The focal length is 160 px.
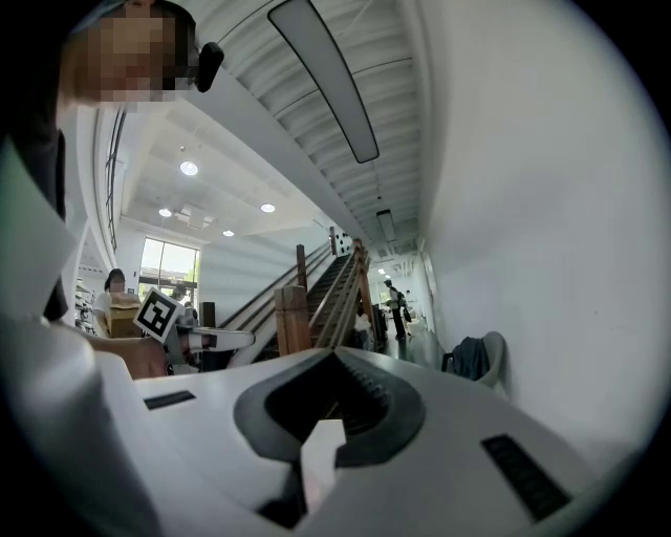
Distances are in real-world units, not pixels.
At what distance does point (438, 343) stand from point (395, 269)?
2.523 metres

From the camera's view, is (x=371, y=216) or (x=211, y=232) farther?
(x=211, y=232)

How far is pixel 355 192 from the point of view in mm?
2121

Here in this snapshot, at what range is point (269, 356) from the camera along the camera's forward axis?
208.2 centimetres

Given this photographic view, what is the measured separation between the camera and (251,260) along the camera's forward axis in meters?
2.469

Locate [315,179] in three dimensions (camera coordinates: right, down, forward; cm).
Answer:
(-25.6, -101.0, 164.2)

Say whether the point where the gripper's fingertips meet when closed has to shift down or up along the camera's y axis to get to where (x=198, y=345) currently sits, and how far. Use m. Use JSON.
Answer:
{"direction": "down", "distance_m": 0.064}

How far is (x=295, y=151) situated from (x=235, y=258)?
5.815 ft

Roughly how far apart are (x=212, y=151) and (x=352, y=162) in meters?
4.601

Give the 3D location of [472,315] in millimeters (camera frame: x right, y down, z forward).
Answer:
(1166, 402, 1094)

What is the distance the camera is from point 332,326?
5.224 ft

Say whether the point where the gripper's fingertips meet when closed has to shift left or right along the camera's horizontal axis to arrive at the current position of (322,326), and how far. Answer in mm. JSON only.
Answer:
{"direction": "left", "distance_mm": 142}

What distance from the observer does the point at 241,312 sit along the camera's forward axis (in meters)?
2.072

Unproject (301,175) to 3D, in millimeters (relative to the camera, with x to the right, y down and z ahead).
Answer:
(-377, -970, 1481)

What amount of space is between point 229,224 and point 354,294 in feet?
22.327

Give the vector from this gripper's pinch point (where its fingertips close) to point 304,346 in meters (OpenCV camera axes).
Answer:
(-0.205, 0.445, 0.832)

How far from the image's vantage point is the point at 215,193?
4659 mm

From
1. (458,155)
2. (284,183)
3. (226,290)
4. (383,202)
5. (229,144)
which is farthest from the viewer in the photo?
(284,183)

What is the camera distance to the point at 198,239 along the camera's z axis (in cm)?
616.9

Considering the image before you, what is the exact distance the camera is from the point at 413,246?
414.5 cm

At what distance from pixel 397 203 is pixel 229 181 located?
215.15 inches

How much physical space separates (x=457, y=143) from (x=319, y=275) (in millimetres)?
4134

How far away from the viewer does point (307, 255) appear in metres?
4.226

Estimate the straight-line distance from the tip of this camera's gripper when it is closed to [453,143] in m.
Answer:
1.305

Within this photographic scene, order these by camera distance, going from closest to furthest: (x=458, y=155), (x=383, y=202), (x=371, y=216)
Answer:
(x=458, y=155) → (x=383, y=202) → (x=371, y=216)

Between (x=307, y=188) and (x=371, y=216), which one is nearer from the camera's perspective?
(x=307, y=188)

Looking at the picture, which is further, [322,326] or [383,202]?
[383,202]
